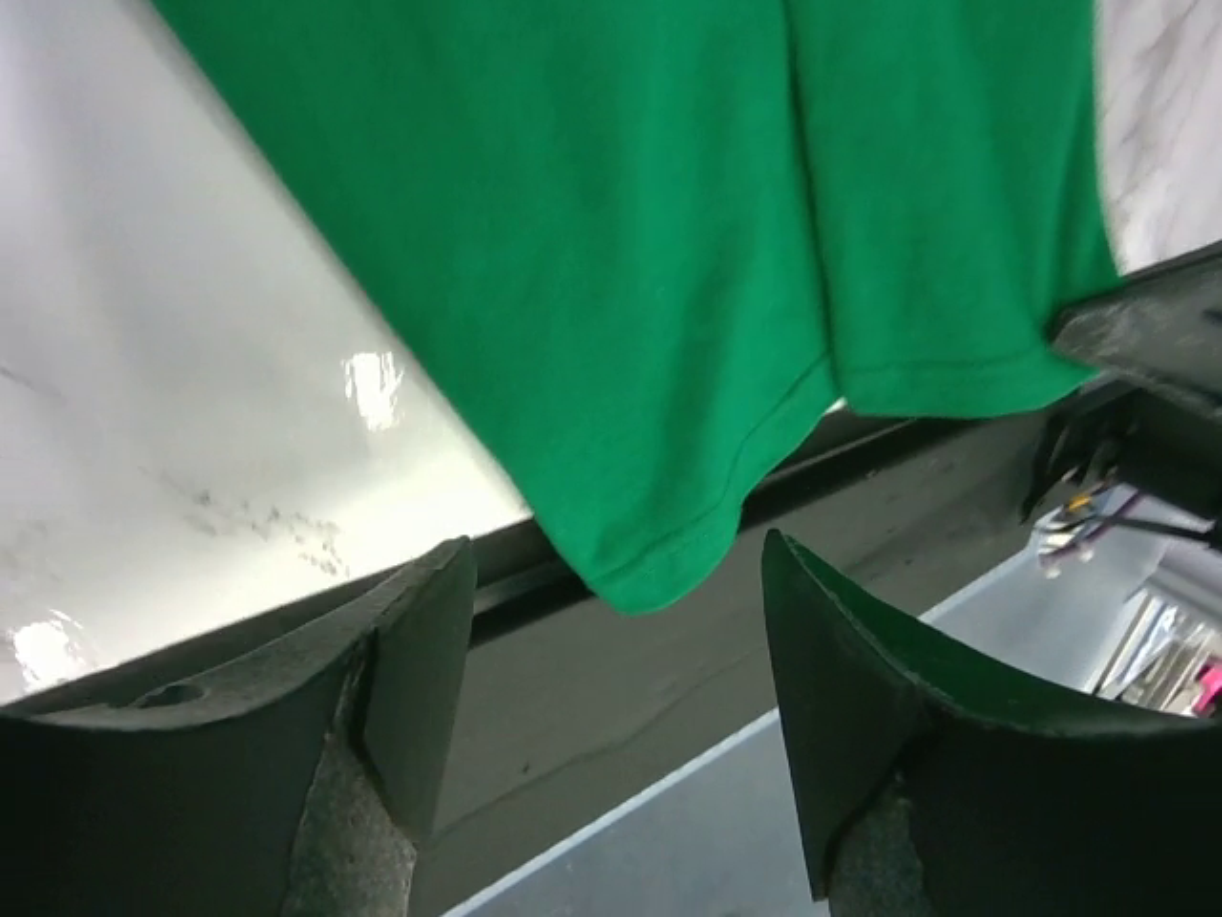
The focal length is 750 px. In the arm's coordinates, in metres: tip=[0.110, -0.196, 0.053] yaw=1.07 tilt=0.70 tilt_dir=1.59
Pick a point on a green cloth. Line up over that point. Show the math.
Green cloth: at (652, 228)
Where the gripper would land: (499, 455)
Error right in the image ≈ 0.045 m
Error up in the image ≈ 0.047 m
Image right, in the arm's axes = (cos(yaw), sin(yaw)) = (cos(1.07), sin(1.07)) = (0.480, 0.877)
Image up, in the arm's axes = (-sin(yaw), cos(yaw)) = (-0.877, 0.480)
Move = error right × image right + error up × image up = 0.045 × (0.480, 0.877) + 0.047 × (-0.877, 0.480) = (-0.020, 0.062) m
New position = tip + move = (0.110, -0.196) + (-0.020, 0.062) = (0.090, -0.134) m
Distance to move = √((-0.020)² + 0.062²) = 0.065 m
Lined up to begin with (within 0.02 m)? 0.065 ≥ 0.02, so no
